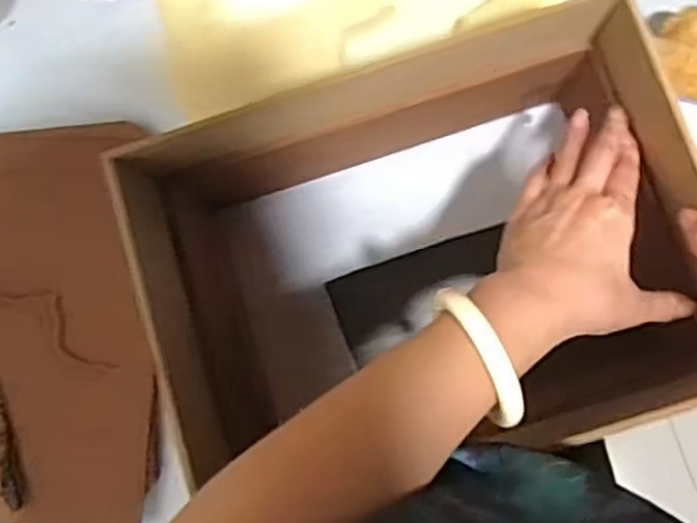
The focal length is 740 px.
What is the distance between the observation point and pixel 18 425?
66.3 centimetres

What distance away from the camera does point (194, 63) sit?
0.642 meters

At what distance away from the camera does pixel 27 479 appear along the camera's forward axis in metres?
0.663

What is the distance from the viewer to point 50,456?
2.185 feet

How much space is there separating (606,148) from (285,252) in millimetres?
293

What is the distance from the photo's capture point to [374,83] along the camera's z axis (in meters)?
0.531

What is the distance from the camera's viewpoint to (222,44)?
634mm

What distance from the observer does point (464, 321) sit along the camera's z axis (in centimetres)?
38.4

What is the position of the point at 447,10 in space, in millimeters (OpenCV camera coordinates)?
(89, -226, 641)

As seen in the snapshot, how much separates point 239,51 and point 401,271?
24.4 cm

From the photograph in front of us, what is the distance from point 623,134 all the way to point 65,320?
1.633 ft

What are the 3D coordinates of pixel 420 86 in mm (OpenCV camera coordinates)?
(54, -132, 542)

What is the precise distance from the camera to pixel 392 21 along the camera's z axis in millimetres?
643

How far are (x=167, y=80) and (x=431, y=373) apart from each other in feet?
1.357

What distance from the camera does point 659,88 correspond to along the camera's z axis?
431 mm

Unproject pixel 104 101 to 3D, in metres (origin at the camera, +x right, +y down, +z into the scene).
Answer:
(-0.233, -0.155, 0.701)
